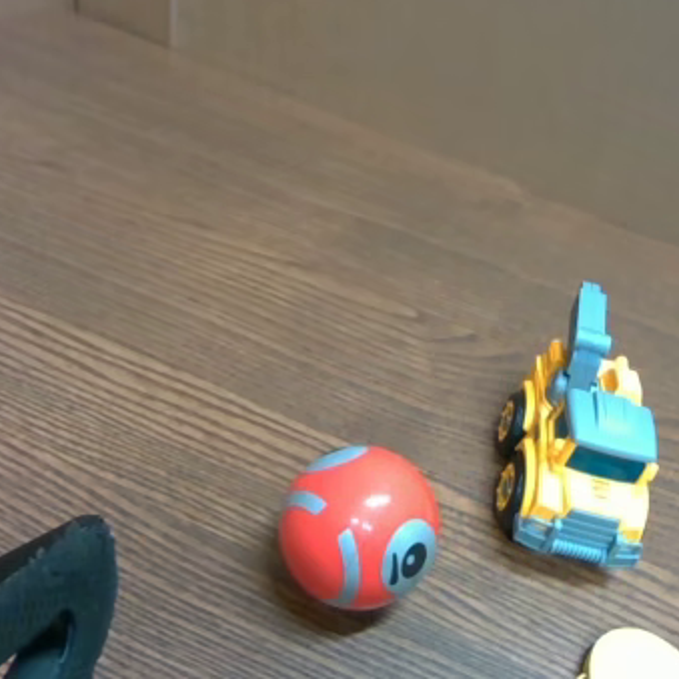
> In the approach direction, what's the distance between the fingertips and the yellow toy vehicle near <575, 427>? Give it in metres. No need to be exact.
0.15
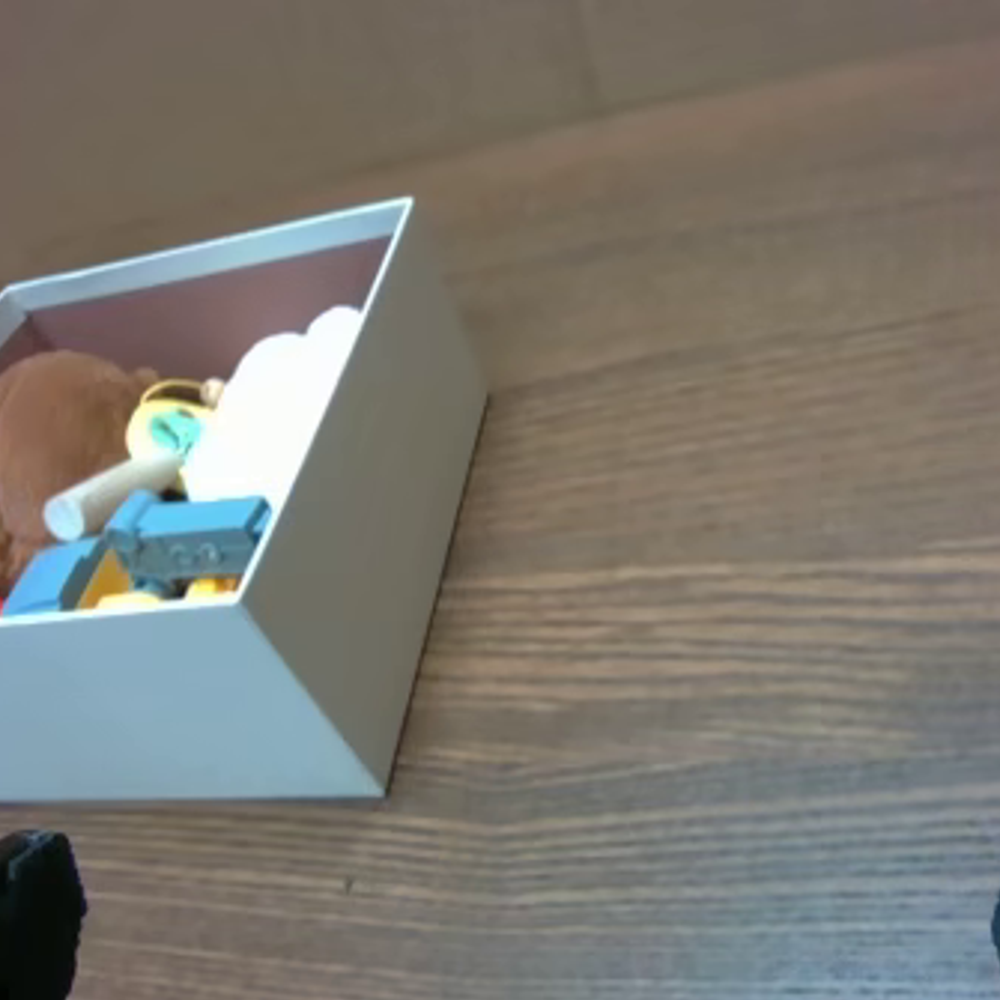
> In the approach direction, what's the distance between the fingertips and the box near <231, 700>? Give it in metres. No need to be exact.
0.14
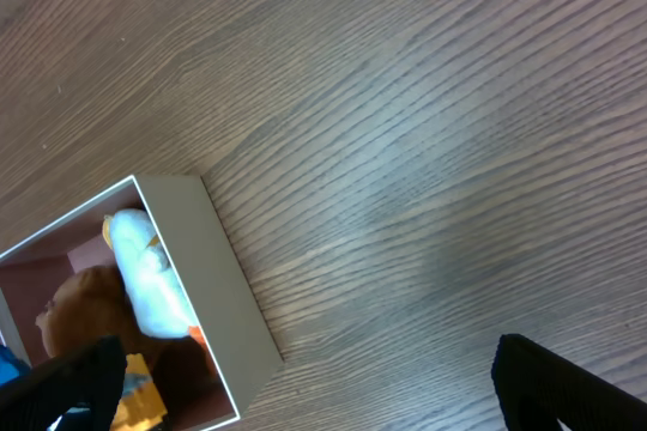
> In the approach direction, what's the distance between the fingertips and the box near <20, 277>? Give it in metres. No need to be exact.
0.24
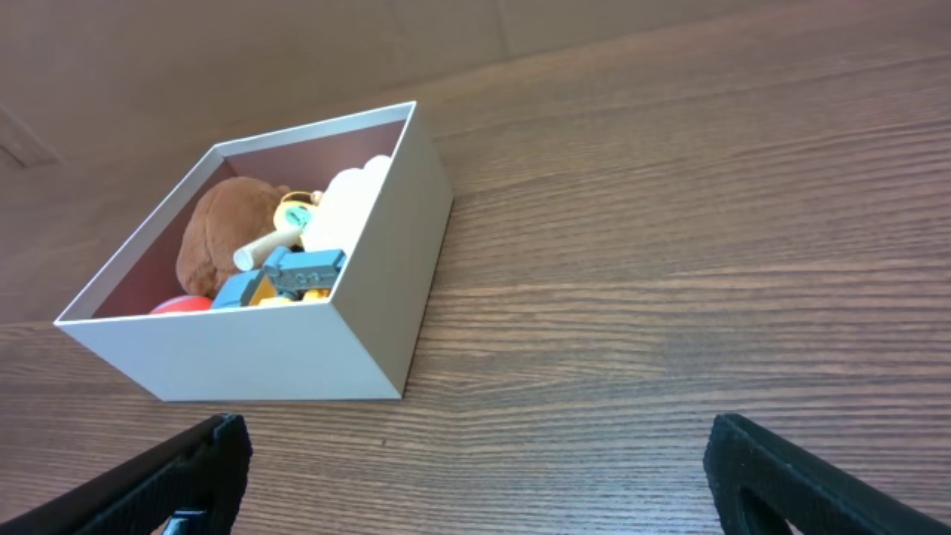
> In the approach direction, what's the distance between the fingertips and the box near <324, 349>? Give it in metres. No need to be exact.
0.14
